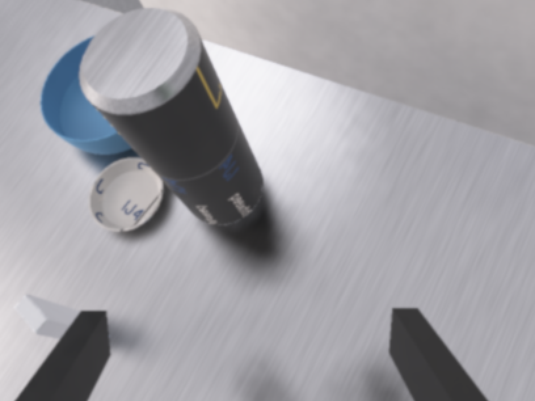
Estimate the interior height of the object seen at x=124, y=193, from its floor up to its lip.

0.8 cm

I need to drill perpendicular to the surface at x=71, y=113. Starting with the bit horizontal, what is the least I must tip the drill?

90°

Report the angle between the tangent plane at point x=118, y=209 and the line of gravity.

90°

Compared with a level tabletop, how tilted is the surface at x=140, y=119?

90°

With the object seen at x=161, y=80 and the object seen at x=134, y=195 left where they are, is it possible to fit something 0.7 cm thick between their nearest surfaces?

yes

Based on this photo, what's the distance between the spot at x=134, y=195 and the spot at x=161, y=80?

15.3 cm

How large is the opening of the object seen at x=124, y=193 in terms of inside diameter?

5.1 cm

